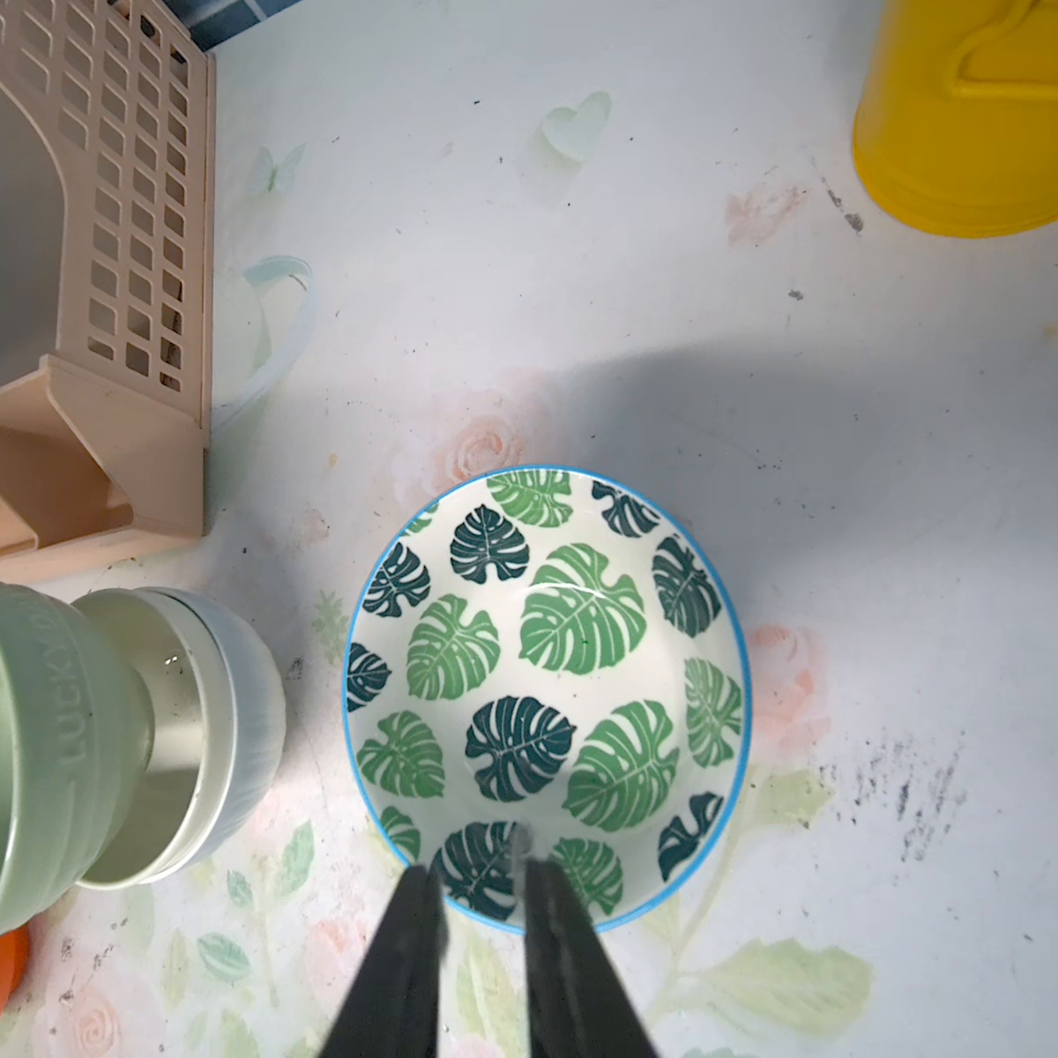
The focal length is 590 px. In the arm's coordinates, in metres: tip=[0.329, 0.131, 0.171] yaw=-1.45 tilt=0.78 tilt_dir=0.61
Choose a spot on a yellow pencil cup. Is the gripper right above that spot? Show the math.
Yellow pencil cup: pixel (1018, 97)
Where the gripper would land: (614, 780)
Gap right in the image ≈ 0.123 m
Gap up in the image ≈ 0.180 m
Image right, in the arm's axes = (cos(yaw), sin(yaw)) = (cos(-1.45), sin(-1.45)) = (0.121, -0.993)
Image up, in the arm's axes = (-sin(yaw), cos(yaw)) = (0.993, 0.121)
Move = gap right × image right + gap up × image up = 0.123 × (0.121, -0.993) + 0.180 × (0.993, 0.121) = (0.194, -0.100) m
New position = tip + move = (0.329, 0.131) + (0.194, -0.100) = (0.523, 0.031) m
Distance to move = √(0.194² + (-0.100)²) = 0.218 m
Lined up (within 0.02 m)? 0.218 ≥ 0.02, so no
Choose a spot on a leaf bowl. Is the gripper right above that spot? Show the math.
Leaf bowl: pixel (548, 677)
Where the gripper would land: (614, 780)
Gap right in the image ≈ -0.024 m
Gap up in the image ≈ 0.031 m
Image right, in the arm's axes = (cos(yaw), sin(yaw)) = (cos(-1.45), sin(-1.45)) = (0.121, -0.993)
Image up, in the arm's axes = (-sin(yaw), cos(yaw)) = (0.993, 0.121)
Move = gap right × image right + gap up × image up = -0.024 × (0.121, -0.993) + 0.031 × (0.993, 0.121) = (0.028, 0.028) m
New position = tip + move = (0.329, 0.131) + (0.028, 0.028) = (0.357, 0.159) m
Distance to move = √(0.028² + 0.028²) = 0.040 m
Lined up (within 0.02 m)? 0.040 ≥ 0.02, so no
